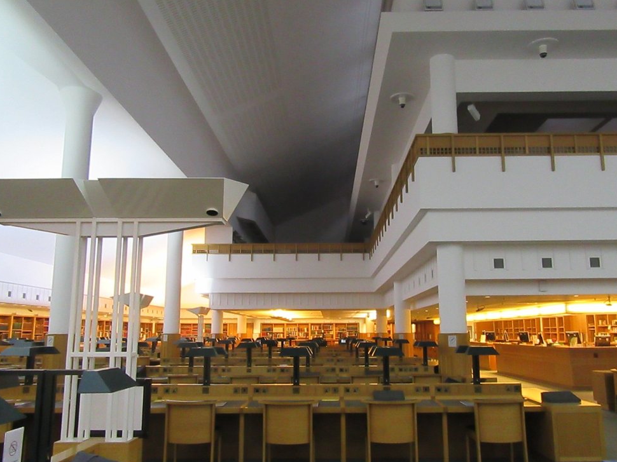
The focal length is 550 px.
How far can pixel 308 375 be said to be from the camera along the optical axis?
283 inches

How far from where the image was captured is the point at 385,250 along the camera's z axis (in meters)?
12.8

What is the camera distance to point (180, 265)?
48.7 ft

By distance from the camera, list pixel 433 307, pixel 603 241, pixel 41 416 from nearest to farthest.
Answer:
pixel 41 416 → pixel 603 241 → pixel 433 307

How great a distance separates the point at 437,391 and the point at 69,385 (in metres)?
3.74

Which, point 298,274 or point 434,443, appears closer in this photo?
point 434,443

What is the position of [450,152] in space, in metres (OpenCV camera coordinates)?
(2.05, -1.13, 7.93)

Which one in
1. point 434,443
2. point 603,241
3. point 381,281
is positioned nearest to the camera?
point 434,443

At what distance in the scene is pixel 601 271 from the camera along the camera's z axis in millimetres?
8146

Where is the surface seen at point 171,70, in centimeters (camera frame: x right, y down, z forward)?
(-251, -294, 1025)

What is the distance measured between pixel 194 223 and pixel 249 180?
16382 mm

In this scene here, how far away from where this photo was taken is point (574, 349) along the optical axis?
10.7 meters

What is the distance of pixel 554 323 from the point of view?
590 inches

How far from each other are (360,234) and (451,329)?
721 inches

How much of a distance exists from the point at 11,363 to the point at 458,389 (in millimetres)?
8431

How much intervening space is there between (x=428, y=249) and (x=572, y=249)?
2.15 metres

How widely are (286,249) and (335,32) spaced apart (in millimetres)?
8399

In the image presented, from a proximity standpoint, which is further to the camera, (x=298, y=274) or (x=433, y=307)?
(x=298, y=274)

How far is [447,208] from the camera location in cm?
781

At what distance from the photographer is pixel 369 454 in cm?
472

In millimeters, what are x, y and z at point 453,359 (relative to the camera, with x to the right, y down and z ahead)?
(2118, 1879, 8018)

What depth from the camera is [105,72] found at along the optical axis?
7769mm

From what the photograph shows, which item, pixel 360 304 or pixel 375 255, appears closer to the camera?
pixel 375 255
